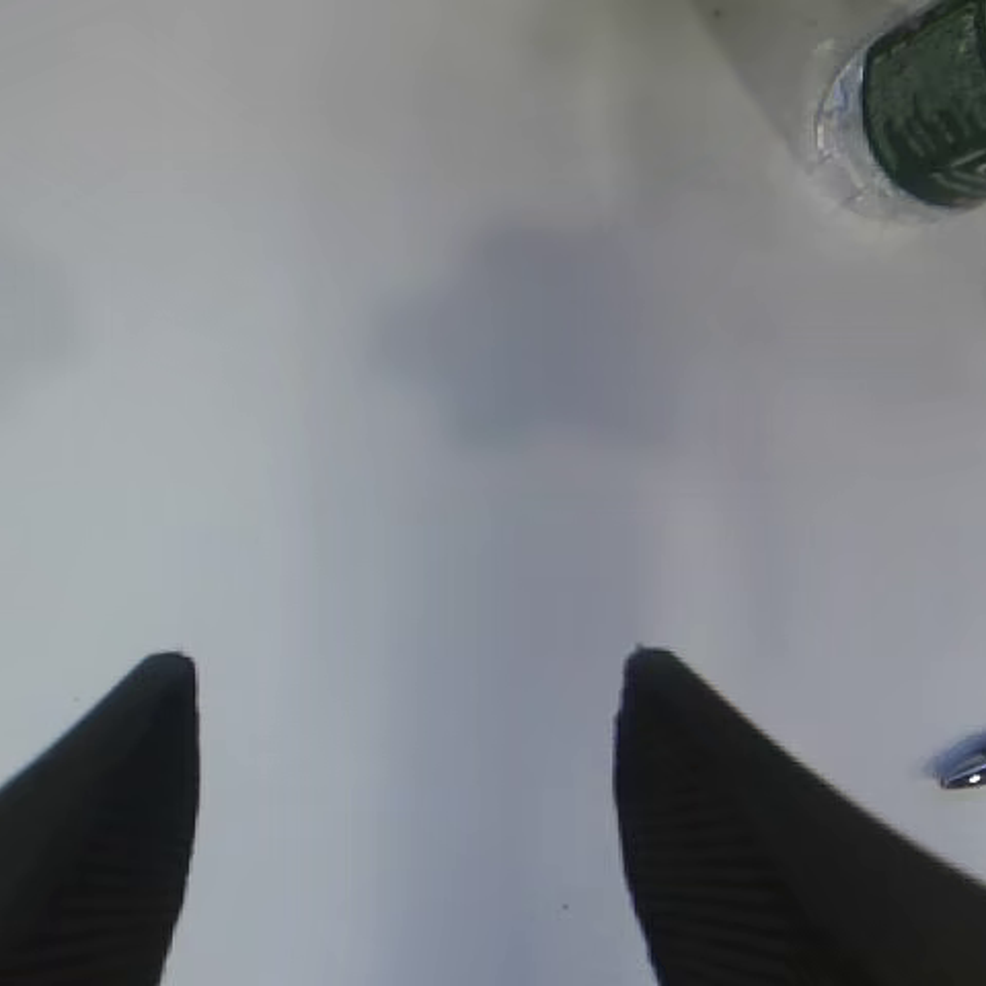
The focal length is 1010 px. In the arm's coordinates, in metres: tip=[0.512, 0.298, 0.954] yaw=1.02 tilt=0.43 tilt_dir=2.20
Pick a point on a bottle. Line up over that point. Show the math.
Bottle: at (945, 101)
Going straight down, the gripper lands at: (299, 583)
Offset right in the picture ≈ 0.161 m
Offset up in the picture ≈ 0.128 m
Picture right, in the arm's axes = (cos(yaw), sin(yaw)) = (cos(1.02), sin(1.02)) = (0.523, 0.852)
Picture up, in the arm's axes = (-sin(yaw), cos(yaw)) = (-0.852, 0.523)
Move = offset right × picture right + offset up × picture up = 0.161 × (0.523, 0.852) + 0.128 × (-0.852, 0.523) = (-0.025, 0.204) m
Target = tip + move = (0.512, 0.298) + (-0.025, 0.204) = (0.487, 0.502) m
Distance to move = √((-0.025)² + 0.204²) = 0.206 m
Lined up already (within 0.02 m)? 0.206 ≥ 0.02, so no
